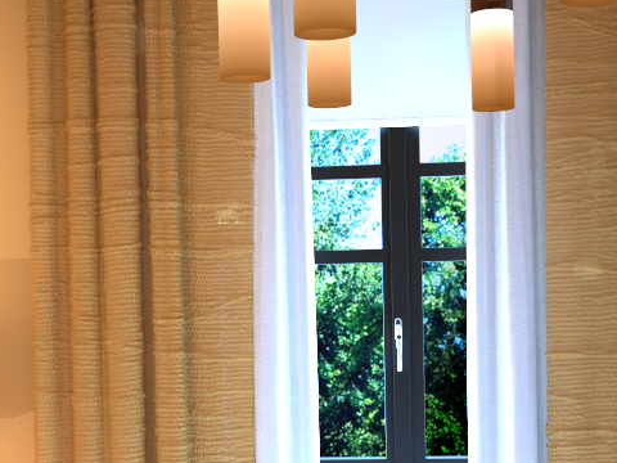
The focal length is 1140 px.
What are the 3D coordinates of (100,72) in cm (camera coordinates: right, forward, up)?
(-67, 366, 51)

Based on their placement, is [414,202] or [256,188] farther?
[414,202]

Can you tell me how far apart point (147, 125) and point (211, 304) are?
611 millimetres

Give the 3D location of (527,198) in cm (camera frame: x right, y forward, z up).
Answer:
(69, 368, 10)

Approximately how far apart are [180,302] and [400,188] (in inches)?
36.5

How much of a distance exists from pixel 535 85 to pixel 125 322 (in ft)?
5.02

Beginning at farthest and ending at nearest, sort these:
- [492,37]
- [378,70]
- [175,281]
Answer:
[378,70]
[175,281]
[492,37]

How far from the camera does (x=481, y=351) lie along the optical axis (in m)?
3.72

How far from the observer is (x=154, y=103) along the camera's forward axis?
3667 millimetres

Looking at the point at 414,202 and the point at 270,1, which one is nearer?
the point at 270,1

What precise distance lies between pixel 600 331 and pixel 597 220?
350 millimetres

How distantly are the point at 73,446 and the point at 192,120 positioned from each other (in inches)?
44.6

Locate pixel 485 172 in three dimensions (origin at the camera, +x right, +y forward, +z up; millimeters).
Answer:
(567, 3736, 186)

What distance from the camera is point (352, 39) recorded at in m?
4.08

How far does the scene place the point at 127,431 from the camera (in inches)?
142

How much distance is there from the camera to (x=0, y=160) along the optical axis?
3878 mm

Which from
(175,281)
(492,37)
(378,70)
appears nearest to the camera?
(492,37)

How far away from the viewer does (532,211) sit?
3.76m

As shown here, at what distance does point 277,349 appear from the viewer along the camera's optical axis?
12.0 feet

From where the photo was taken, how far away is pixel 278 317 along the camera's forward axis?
3.68 metres

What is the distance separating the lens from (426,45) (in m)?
4.07

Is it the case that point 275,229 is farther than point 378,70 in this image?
No

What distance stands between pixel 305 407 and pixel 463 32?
4.66 ft
